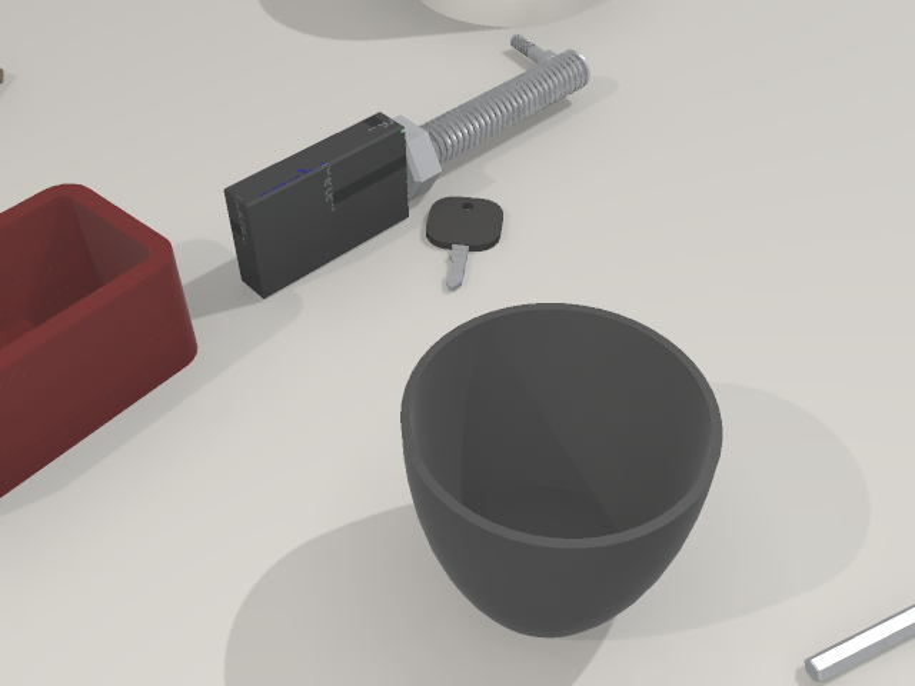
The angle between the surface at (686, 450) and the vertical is 6°.
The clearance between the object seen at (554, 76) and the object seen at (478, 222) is 6 mm.
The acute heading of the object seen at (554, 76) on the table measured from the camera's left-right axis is 43°.
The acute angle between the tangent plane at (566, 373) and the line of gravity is 7°.
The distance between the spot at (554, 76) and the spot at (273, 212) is 136 mm.
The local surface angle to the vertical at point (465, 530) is 1°.
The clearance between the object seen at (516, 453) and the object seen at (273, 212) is 95 mm.
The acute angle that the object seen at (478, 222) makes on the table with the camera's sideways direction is 82°.
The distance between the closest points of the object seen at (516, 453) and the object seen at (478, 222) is 76 mm.
